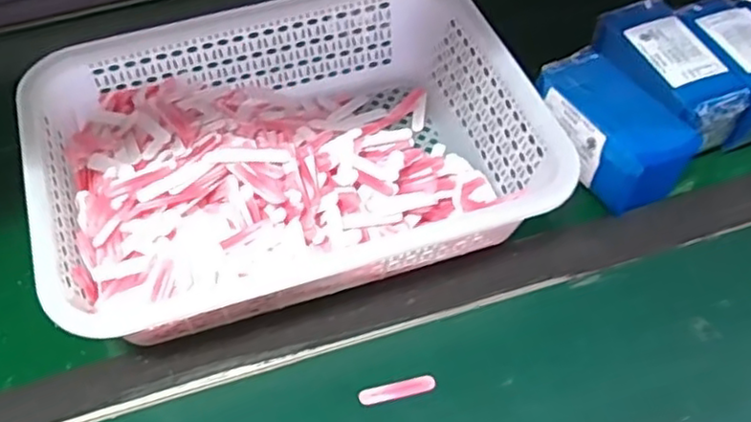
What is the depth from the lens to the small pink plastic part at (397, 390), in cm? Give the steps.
Edge pixels: (358, 400), (436, 382)
Actual span across the line of sight ≈ 5.3 cm
Span in pixels = √((436 − 358)² + (400 − 382)²) = 80 px
Focal length ≈ 660 px
Depth = focal length × actual span / span in pixels = 660 × 5.3 / 80 = 43.7 cm
